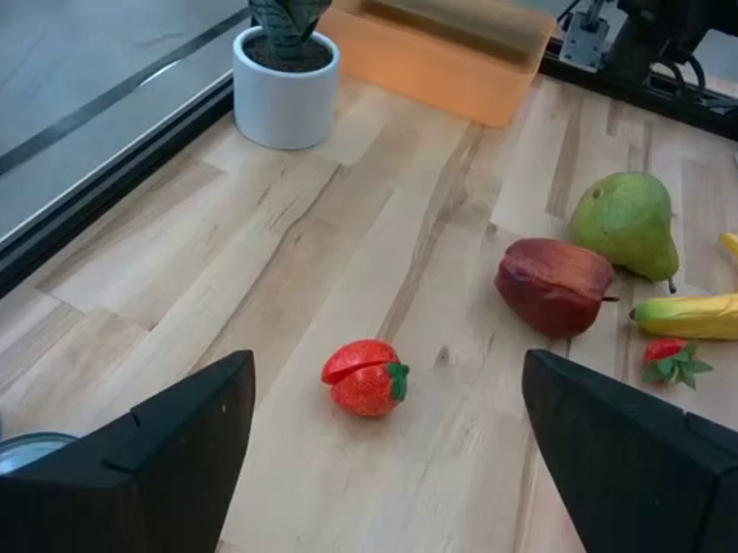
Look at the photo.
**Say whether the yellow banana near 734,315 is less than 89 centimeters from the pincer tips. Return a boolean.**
true

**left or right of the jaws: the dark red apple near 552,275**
Right for the dark red apple near 552,275.

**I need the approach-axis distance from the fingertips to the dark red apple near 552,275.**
Roughly 22 centimeters ahead of the tips.

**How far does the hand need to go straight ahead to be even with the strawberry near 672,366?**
That'd be 20 centimeters.

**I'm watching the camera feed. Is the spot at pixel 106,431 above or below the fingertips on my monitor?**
In the camera image, the spot at pixel 106,431 is below the fingertips.

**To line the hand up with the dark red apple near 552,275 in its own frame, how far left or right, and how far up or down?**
Go 13 centimeters to the right and 6 centimeters down.

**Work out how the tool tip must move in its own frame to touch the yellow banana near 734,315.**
The fingertips will meet the yellow banana near 734,315 after a gripper-frame move of 28 centimeters to the right, 10 centimeters down and 24 centimeters forward.

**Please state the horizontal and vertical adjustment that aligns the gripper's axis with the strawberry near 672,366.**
The sideways and vertical offset from the gripper's axis to the strawberry near 672,366 is 21 centimeters to the right and 11 centimeters down.

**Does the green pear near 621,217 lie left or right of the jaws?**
right

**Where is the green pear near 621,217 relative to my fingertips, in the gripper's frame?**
In the gripper frame, the offset from the fingertips to the green pear near 621,217 is 20 centimeters to the right, 3 centimeters down and 28 centimeters forward.

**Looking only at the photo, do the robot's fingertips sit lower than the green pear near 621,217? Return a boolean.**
True.

